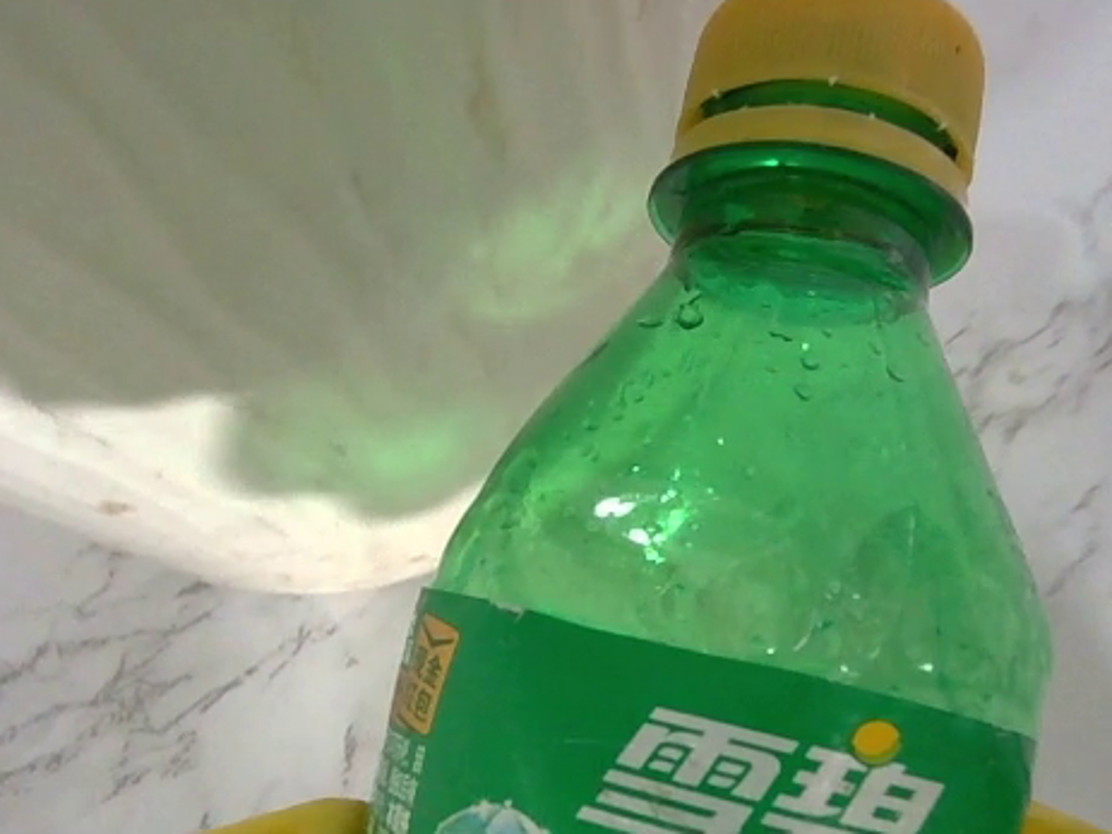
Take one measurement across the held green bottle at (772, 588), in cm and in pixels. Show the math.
True size ≈ 5.2 cm
Opposite edges: (458, 525), (1047, 644)
Size in pixels = sqrt((1047 - 458)^2 + (644 - 525)^2) = 601 px
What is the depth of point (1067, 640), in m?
0.205
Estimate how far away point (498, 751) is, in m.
0.069
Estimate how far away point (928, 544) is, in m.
0.075
